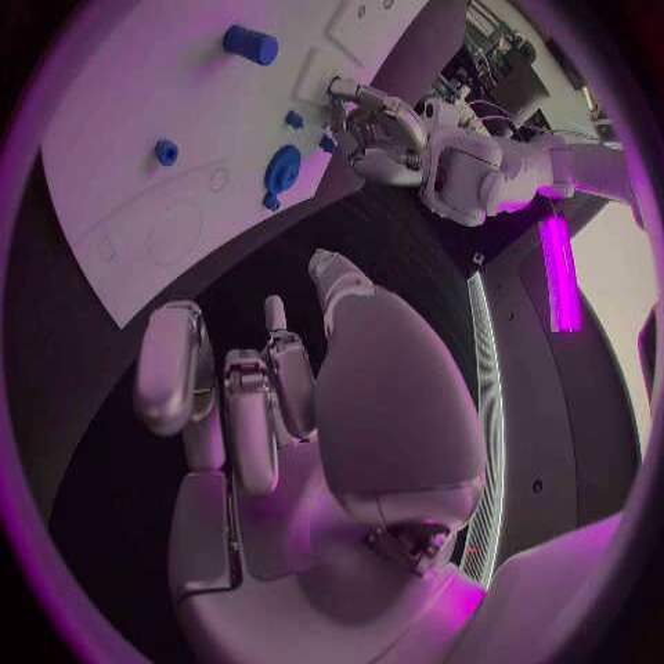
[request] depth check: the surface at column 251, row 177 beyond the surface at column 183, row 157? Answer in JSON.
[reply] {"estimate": true}
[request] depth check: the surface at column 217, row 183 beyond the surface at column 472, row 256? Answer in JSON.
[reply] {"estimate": false}
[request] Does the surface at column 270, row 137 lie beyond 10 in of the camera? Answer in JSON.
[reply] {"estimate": false}
